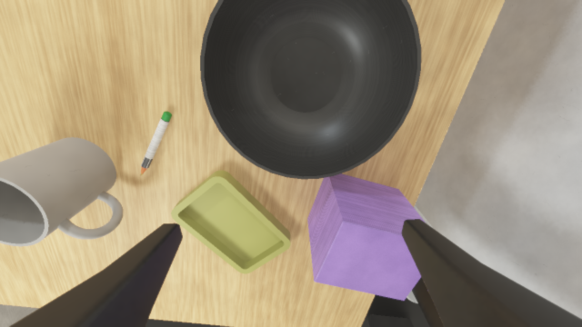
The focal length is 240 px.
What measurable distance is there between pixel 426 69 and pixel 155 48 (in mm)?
262

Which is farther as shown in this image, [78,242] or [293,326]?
[293,326]

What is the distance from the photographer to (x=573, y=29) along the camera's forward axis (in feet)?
1.080

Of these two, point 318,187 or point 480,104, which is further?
point 480,104

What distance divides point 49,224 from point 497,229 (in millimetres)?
580

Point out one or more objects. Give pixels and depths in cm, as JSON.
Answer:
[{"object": "tray", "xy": [232, 222], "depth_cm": 30.9}, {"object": "mug", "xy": [55, 191], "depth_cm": 20.9}, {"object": "bowl", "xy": [310, 80], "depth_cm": 23.6}, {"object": "box", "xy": [362, 237], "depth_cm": 20.1}, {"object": "pen", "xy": [155, 141], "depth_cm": 25.7}]

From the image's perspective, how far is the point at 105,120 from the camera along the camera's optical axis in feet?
0.841

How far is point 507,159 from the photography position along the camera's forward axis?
395 mm

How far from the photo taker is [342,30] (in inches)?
8.42

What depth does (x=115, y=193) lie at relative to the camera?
29.4 centimetres

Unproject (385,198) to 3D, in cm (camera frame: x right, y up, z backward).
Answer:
(10.0, -3.7, -25.6)

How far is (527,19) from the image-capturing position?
1.298ft

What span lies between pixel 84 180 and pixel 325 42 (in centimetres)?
26.9

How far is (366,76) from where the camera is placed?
0.226 meters

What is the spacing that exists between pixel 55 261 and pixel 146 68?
0.317 metres

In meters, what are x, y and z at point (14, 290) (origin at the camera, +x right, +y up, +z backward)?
(-0.417, -0.191, -0.363)

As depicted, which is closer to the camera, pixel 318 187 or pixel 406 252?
pixel 406 252

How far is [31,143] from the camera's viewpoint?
0.267m
